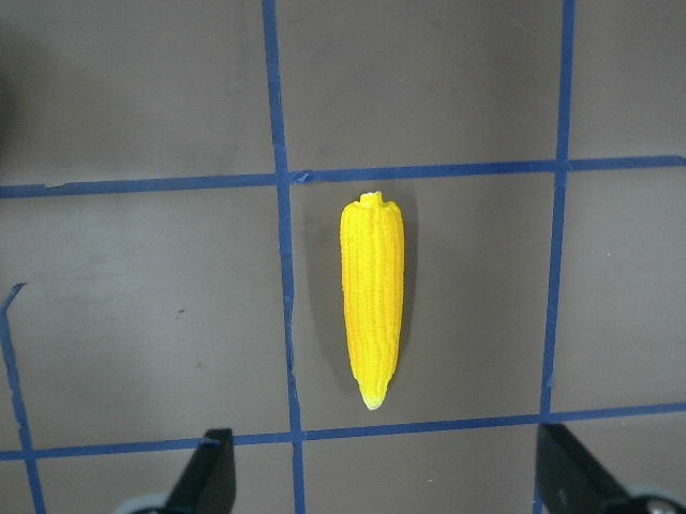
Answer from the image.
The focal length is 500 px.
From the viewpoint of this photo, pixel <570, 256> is 44.0cm away.
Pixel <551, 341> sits 45.9cm from the camera.
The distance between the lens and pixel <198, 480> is 11.7cm.
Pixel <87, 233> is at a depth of 40.7cm.
